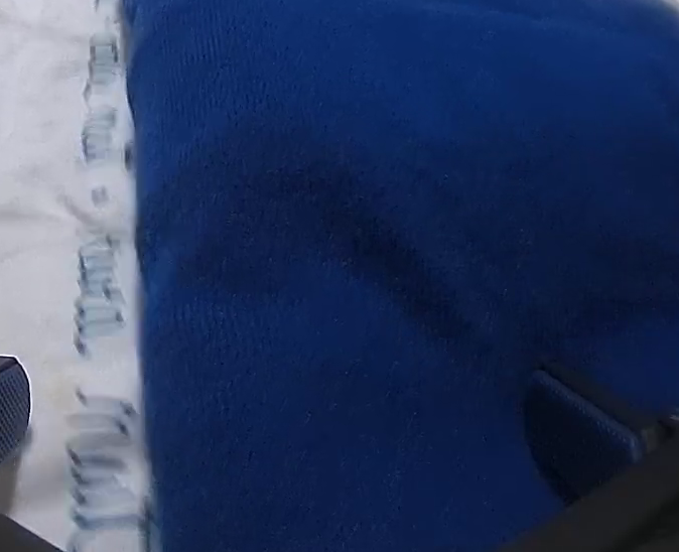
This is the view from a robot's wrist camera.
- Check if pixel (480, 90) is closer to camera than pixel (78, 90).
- yes
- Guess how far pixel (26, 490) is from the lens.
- 13.7 cm
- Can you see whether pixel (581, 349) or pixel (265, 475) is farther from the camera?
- pixel (581, 349)
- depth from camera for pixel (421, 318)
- 15.4 cm
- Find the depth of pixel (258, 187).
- 16.6 cm
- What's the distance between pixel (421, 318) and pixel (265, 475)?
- 4.6 cm
